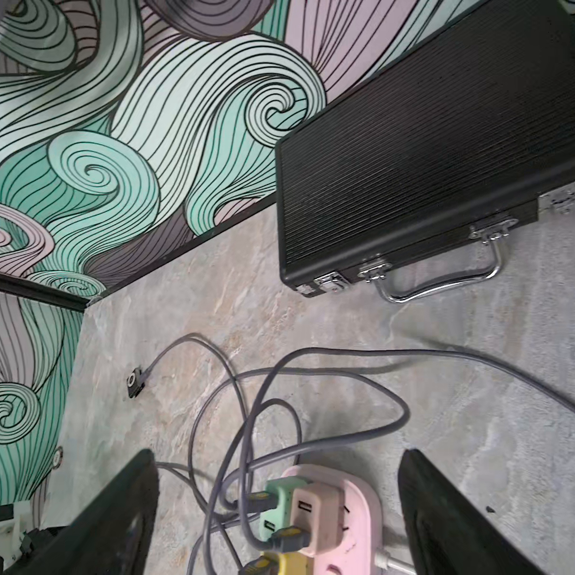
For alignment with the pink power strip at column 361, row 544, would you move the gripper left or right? right
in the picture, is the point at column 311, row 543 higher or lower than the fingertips Lower
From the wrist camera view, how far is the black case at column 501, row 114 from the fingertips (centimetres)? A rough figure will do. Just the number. 32
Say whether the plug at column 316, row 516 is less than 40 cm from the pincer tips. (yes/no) Yes
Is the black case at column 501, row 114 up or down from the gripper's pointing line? up
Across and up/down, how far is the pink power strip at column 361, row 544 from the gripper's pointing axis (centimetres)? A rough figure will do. 7 to the right; 21 down
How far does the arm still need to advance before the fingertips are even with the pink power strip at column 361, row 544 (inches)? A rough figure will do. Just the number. 3
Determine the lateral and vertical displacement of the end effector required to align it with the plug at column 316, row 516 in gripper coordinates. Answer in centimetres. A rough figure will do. 3 to the right; 17 down
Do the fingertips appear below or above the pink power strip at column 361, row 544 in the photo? Above
